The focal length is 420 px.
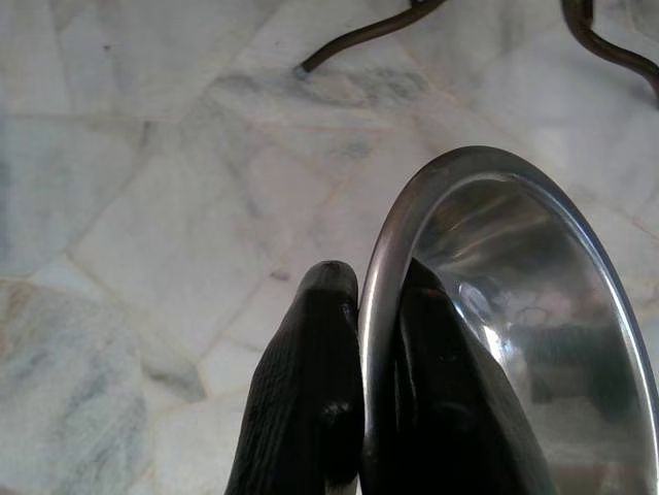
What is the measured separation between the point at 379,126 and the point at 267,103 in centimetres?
22.1

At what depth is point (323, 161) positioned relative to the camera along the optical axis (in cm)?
76.3

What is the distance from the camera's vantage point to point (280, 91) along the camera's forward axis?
80.6 centimetres

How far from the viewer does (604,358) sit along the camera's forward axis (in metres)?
0.150

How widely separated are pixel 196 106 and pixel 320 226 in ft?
1.153

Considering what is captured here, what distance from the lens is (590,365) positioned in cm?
15.0

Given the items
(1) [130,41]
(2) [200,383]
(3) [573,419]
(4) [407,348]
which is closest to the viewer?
(4) [407,348]

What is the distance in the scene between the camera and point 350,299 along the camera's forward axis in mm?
73

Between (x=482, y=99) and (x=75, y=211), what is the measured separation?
0.815 m

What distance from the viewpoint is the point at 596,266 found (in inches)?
5.90

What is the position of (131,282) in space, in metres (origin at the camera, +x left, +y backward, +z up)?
(0.363, -0.755, -0.064)

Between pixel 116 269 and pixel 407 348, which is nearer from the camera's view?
pixel 407 348

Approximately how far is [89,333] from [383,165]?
60.4 centimetres

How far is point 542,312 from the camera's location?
6.07 inches

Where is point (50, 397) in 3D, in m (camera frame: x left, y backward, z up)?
(0.484, -0.716, -0.260)

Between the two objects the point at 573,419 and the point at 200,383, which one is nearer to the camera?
the point at 573,419

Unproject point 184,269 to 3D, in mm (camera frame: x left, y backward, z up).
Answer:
(262, -746, -41)

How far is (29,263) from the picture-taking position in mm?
793

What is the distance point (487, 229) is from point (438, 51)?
31.08 inches

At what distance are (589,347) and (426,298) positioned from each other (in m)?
0.113

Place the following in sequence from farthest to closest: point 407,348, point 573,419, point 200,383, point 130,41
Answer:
point 130,41 > point 200,383 > point 573,419 > point 407,348

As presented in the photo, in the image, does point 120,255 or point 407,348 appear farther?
point 120,255

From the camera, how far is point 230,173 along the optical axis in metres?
0.779
